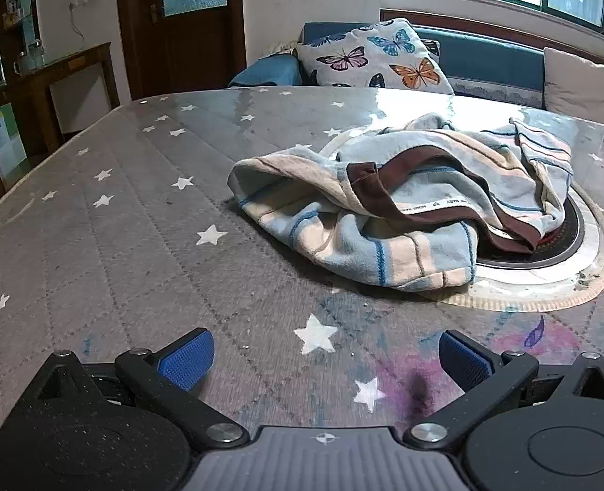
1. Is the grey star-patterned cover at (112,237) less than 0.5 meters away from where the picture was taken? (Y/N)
Y
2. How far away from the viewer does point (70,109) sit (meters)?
2.193
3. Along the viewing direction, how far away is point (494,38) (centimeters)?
159.1
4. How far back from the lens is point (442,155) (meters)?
0.244
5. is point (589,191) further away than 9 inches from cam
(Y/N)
Y
